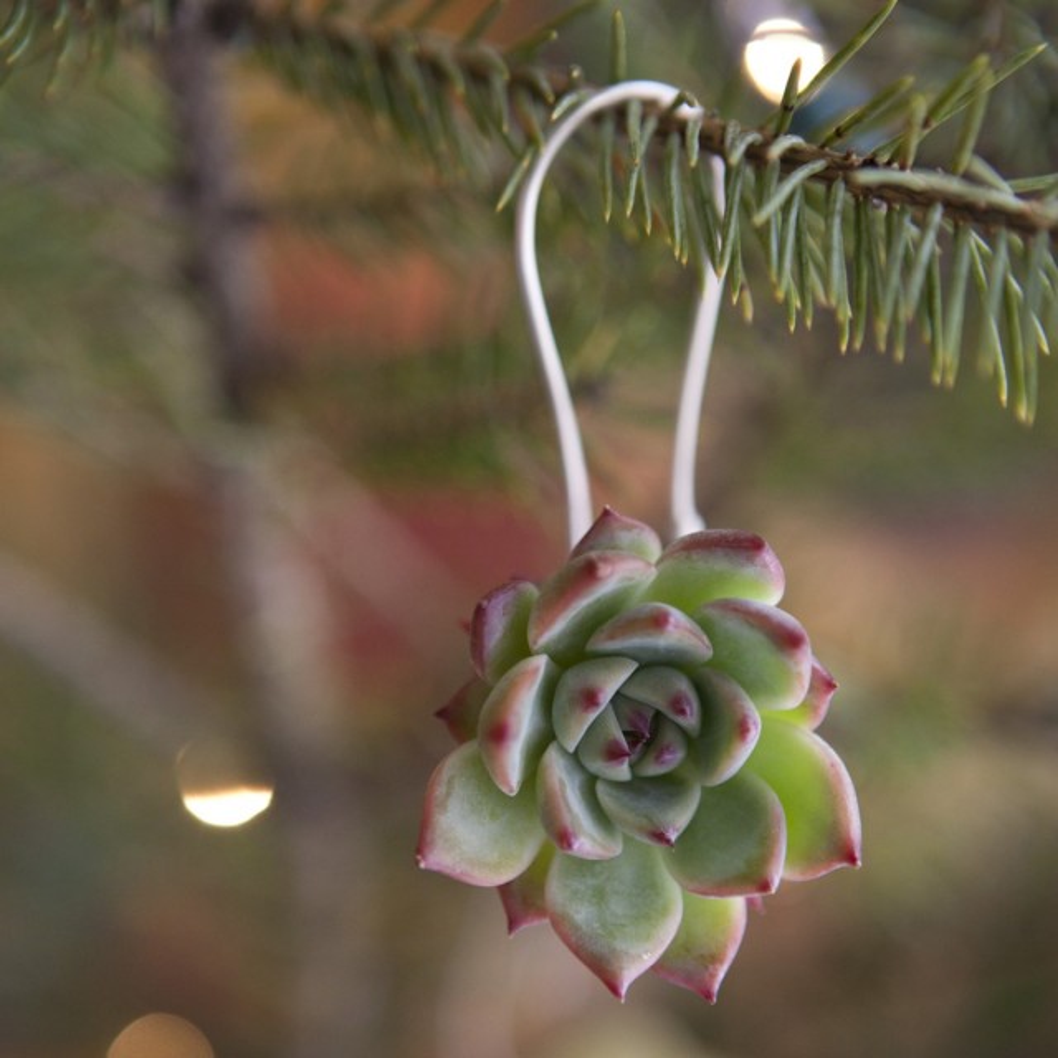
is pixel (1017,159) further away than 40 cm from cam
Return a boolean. False
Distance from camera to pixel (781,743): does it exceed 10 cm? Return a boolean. True
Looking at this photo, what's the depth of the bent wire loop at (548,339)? 21.4 cm
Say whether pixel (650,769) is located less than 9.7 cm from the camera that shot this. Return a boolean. False
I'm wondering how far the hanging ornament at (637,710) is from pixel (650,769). 0.8 cm
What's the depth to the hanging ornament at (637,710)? 20.6 cm
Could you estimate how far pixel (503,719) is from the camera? 18.8 cm
